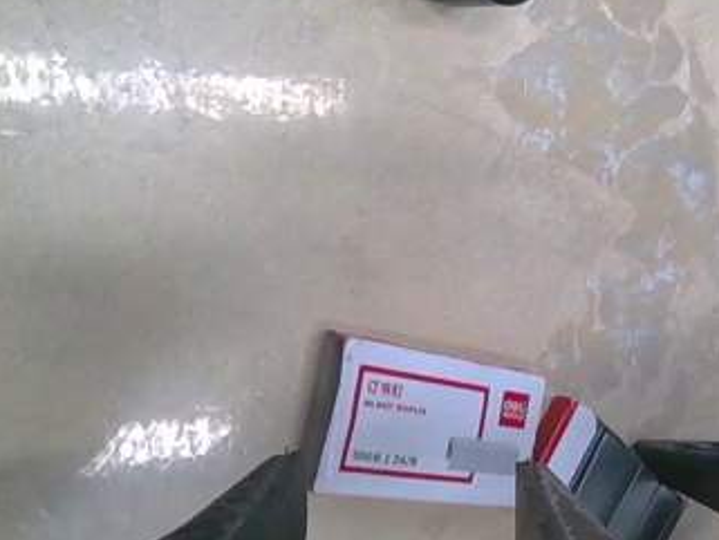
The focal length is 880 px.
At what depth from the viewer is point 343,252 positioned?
8.71 inches

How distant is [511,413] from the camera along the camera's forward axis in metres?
0.239

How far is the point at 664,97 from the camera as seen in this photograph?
0.917 feet

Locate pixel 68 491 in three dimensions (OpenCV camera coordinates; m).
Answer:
(-0.062, 0.047, 0.190)

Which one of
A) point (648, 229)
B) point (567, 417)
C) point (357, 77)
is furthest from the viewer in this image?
point (648, 229)

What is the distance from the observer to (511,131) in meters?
0.247

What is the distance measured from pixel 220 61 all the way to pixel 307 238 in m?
0.045

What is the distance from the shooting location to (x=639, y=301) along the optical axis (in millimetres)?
280

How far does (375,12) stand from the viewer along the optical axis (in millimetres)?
222

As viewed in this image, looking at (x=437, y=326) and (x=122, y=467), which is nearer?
(x=122, y=467)

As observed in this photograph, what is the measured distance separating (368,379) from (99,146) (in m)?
0.080

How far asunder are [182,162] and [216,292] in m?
0.030

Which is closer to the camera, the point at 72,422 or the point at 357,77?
the point at 72,422

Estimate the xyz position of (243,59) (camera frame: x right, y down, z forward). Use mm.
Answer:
(-26, -47, 205)

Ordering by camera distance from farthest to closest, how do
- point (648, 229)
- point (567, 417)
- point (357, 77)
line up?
1. point (648, 229)
2. point (567, 417)
3. point (357, 77)

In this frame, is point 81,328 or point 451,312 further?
point 451,312

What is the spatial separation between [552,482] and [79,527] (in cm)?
11.2

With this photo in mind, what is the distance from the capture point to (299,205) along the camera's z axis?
0.214 metres

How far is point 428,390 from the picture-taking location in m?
0.224

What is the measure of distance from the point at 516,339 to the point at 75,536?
0.129 meters

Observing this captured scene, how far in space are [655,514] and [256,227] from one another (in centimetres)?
16.7

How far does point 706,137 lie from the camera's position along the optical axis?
11.50 inches

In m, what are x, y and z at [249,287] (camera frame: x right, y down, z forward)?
(-0.025, 0.004, 0.209)
